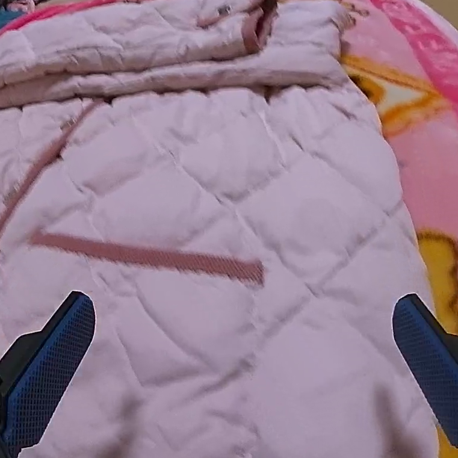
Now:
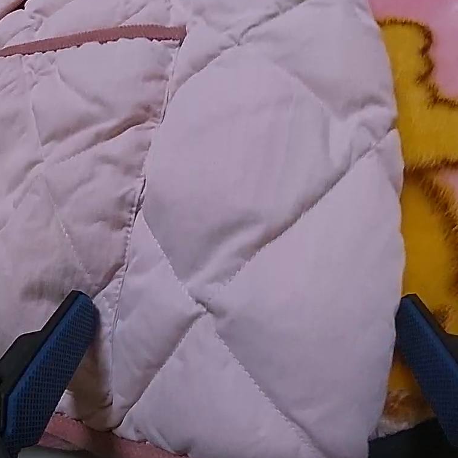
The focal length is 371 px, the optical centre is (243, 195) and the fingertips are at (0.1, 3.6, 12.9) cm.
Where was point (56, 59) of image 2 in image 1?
[133, 279]
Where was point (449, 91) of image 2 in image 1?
out of view
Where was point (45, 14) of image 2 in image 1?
[96, 190]
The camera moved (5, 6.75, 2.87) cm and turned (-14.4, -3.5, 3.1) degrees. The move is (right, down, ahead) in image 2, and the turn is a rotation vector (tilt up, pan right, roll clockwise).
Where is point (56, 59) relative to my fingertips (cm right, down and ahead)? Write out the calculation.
In image 1: (133, 279)
Lens distortion: too large to triangulate
Estimated depth ≈ 15.8 cm
Right of the camera ≈ -9.3 cm
Down from the camera ≈ -6.7 cm
Offset = (right, down, depth) − fingertips = (-9.3, -6.7, 15.8) − (0.1, 3.6, 12.9) = (-9.4, -10.3, 2.9) cm
Is that point where the fingertips would close? no
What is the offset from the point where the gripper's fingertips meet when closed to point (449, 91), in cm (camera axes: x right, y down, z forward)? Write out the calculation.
In image 1: out of view, so can't triangulate
Estimated depth ≈ 15.5 cm
Right of the camera ≈ 10.0 cm
Down from the camera ≈ -5.0 cm
Offset = (right, down, depth) − fingertips = (10.0, -5.0, 15.5) − (0.1, 3.6, 12.9) = (9.9, -8.6, 2.6) cm
Is that point where the fingertips would close? no
